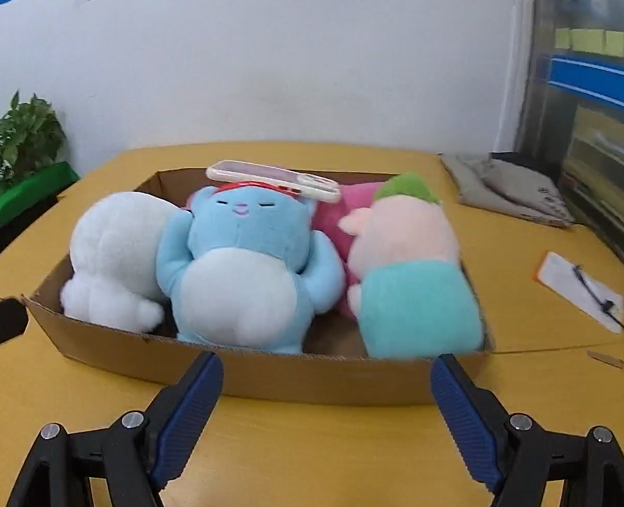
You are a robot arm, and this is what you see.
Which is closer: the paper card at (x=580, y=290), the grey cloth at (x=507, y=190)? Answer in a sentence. It's the paper card.
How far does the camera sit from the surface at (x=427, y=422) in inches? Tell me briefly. Estimated at 9.5 in.
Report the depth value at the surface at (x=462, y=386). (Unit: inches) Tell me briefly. 3.5 in or so.
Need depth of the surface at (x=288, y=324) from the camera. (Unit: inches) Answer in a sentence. The camera is 10.3 in from the surface at (x=288, y=324).
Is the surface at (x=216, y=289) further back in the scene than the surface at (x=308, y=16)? no
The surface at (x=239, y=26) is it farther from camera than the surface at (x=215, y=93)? no
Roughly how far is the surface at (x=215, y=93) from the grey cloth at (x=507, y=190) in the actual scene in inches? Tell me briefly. Best guess: 34.2 in.
